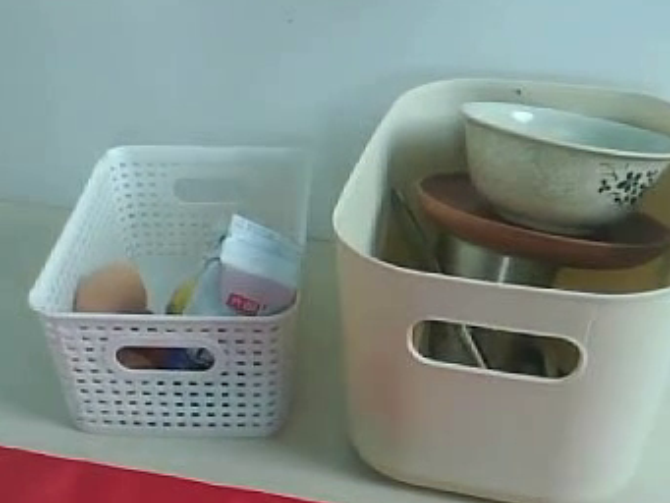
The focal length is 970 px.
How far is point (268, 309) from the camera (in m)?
0.508
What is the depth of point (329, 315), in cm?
66.8
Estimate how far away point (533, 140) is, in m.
0.509
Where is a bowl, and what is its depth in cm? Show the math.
Position in the image: (557, 169)
Edges: (469, 153), (646, 189)
Span in pixels = √((646 - 469)² + (189 - 153)²) = 181 px
Actual span ≈ 9.7 cm
Distance from the camera = focal length × actual span / span in pixels = 970 × 9.7 / 181 = 52.0 cm
